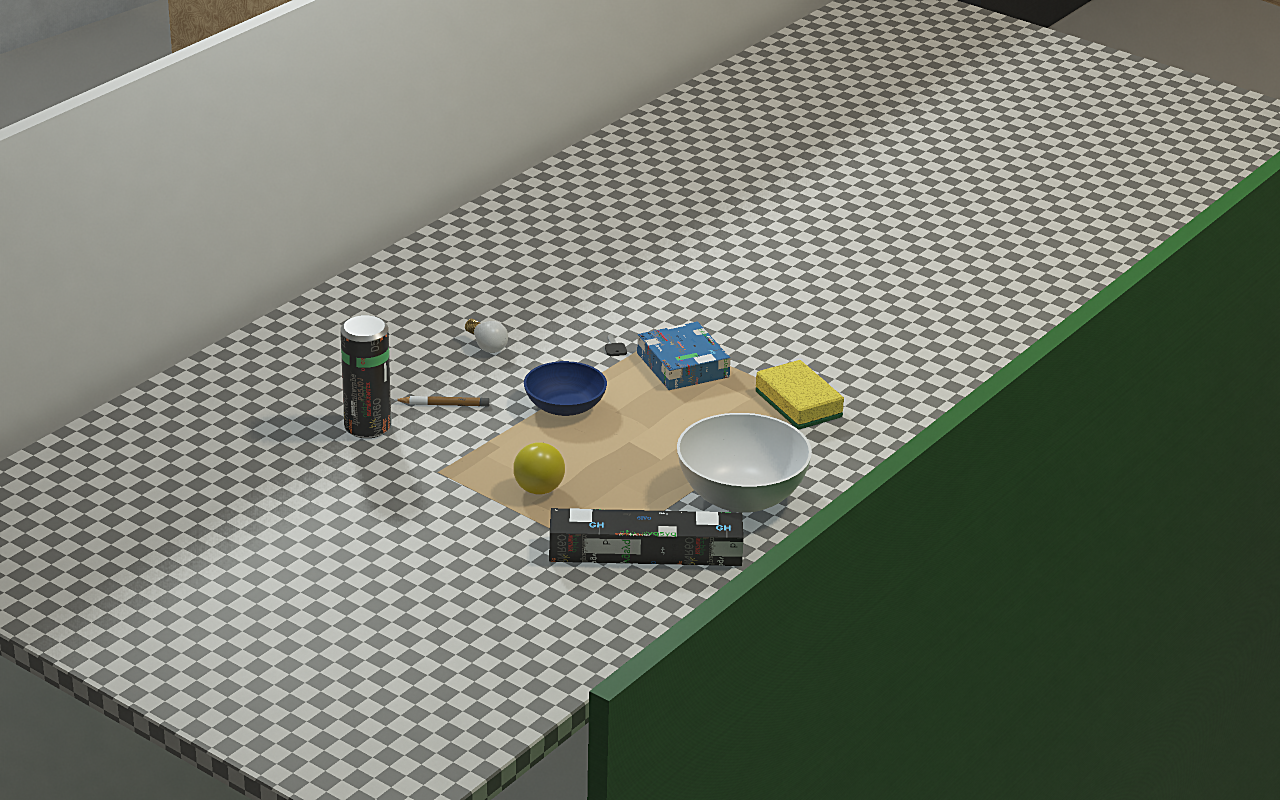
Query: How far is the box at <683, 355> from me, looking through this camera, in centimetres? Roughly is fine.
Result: 311 centimeters
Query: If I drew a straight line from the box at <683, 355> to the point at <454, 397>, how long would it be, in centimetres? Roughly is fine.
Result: 27 centimeters
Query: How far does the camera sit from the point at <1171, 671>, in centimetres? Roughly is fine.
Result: 323 centimeters
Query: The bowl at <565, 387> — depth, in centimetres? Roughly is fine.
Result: 309 centimeters
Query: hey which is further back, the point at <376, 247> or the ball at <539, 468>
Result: the point at <376, 247>
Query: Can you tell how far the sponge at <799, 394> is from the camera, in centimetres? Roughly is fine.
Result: 305 centimeters
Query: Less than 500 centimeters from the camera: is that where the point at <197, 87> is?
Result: yes
